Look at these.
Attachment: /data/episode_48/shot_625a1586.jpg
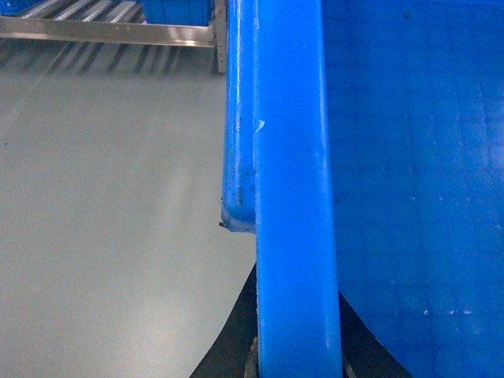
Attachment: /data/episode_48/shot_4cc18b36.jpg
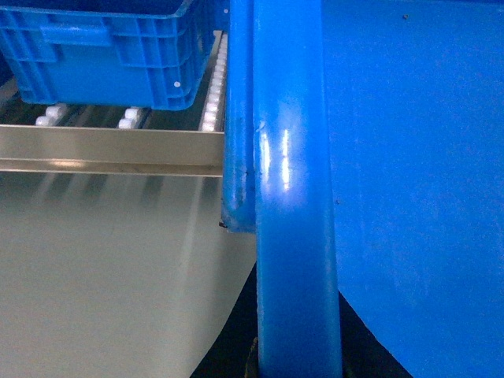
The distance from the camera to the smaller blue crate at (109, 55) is 52.2 cm.
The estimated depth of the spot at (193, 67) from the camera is 60.8 cm.
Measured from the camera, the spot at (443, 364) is 20.2 cm away.
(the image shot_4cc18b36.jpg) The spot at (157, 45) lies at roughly 50.7 cm from the camera.
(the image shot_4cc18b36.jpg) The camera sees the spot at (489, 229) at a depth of 23.0 cm.
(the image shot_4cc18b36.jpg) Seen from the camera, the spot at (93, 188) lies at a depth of 92.0 cm.
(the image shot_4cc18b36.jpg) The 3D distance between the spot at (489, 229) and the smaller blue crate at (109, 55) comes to 56.8 cm.
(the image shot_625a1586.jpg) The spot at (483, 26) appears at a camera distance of 26.6 cm.
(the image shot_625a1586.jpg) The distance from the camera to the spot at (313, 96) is 6.9 cm.
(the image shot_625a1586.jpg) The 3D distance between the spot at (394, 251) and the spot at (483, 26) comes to 21.0 cm.
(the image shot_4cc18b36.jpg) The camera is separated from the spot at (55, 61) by 52.6 cm.
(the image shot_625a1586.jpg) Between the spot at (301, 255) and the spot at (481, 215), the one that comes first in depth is the spot at (301, 255).
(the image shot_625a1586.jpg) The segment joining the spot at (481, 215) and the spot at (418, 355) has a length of 11.1 cm.
